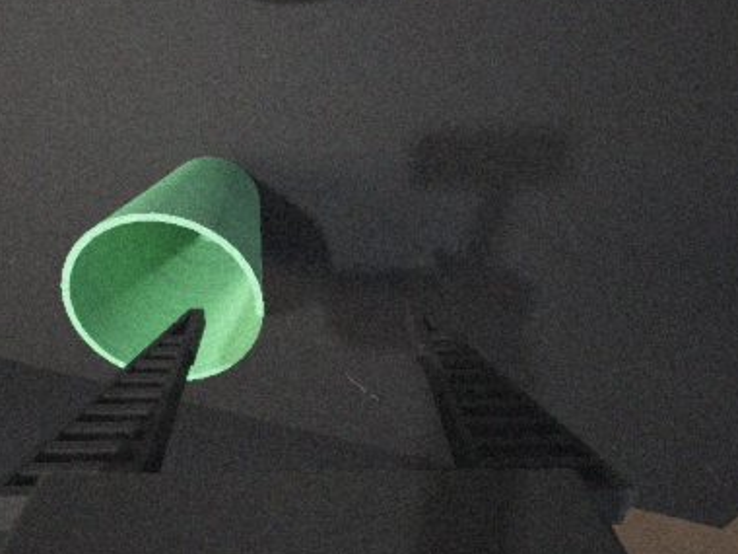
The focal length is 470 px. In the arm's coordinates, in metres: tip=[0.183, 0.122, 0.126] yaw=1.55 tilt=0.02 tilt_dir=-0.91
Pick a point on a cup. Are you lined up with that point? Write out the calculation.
Cup: pixel (173, 267)
Spot straight below the gripper: (307, 183)
Offset right in the image ≈ -0.077 m
Offset up in the image ≈ -0.036 m
Image right, in the arm's axes = (cos(yaw), sin(yaw)) = (cos(1.55), sin(1.55)) = (0.021, 1.000)
Image up, in the arm's axes = (-sin(yaw), cos(yaw)) = (-1.000, 0.021)
Move = offset right × image right + offset up × image up = -0.077 × (0.021, 1.000) + (-0.036) × (-1.000, 0.021) = (0.034, -0.078) m
Target = tip + move = (0.183, 0.122) + (0.034, -0.078) = (0.217, 0.044) m
Length of the move = √(0.034² + (-0.078)²) = 0.085 m
Lined up (within 0.02 m)? 0.085 ≥ 0.02, so no
